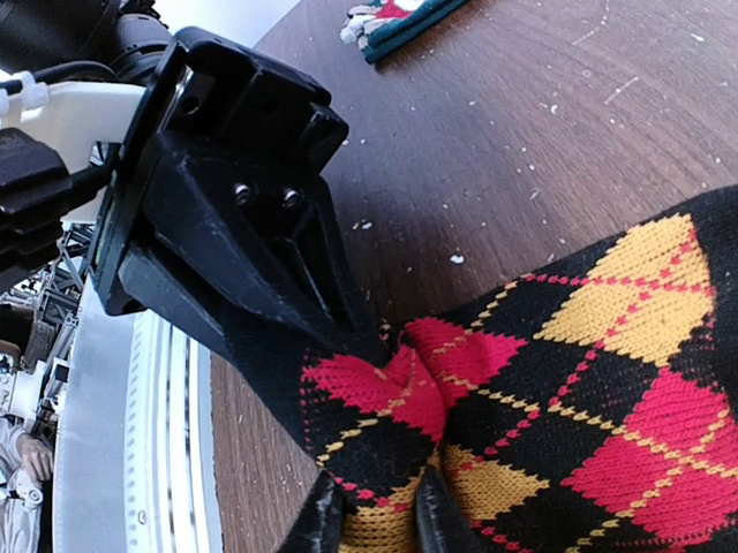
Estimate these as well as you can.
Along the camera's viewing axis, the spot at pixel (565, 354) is 9 centimetres out.
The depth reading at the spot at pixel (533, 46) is 15 centimetres.
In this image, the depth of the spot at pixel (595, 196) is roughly 11 centimetres.
